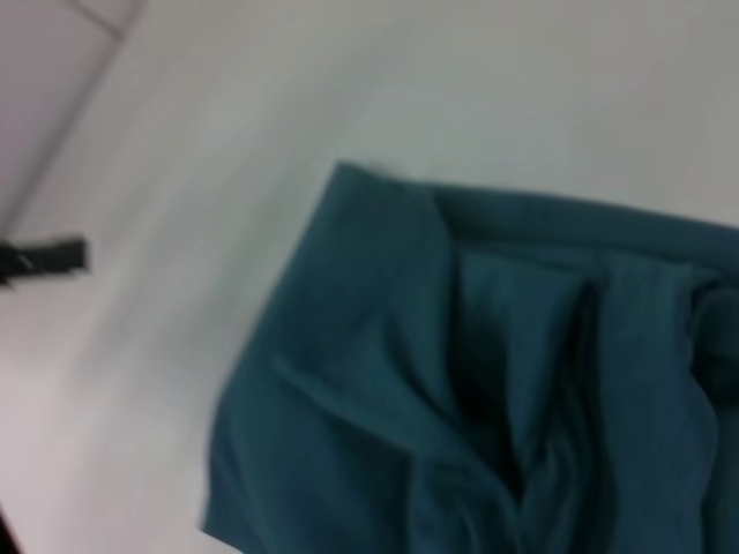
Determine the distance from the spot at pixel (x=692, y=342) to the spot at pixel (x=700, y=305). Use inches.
0.6 in
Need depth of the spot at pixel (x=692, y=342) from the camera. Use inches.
11.2 in
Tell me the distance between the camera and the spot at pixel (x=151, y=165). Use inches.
23.9 in
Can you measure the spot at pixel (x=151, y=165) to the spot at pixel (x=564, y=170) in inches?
15.1 in
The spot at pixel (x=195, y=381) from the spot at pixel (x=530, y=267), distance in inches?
9.7 in
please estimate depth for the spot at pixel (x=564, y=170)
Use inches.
14.1 in
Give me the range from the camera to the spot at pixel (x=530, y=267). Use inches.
13.0 in
